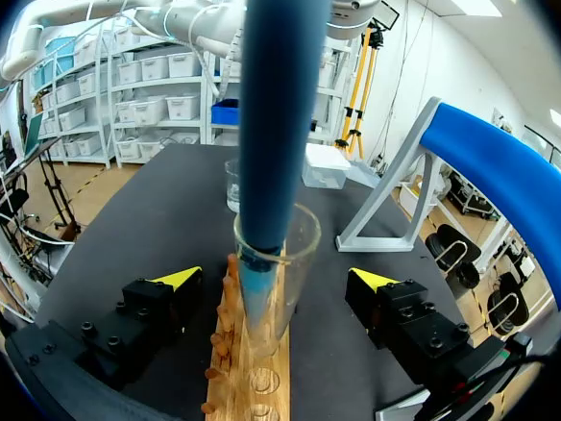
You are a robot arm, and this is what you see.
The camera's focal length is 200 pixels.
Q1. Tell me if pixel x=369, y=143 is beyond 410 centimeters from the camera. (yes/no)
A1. No.

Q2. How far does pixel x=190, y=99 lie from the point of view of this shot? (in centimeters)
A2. Approximately 147.1 centimeters.

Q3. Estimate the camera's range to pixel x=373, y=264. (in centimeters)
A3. 30.6 centimeters from the camera.

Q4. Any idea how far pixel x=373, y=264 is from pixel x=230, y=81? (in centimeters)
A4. Estimated: 165.4 centimeters.

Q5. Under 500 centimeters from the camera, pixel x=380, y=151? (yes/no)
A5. Yes.

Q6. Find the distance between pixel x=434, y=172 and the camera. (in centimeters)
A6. Approximately 23.7 centimeters.

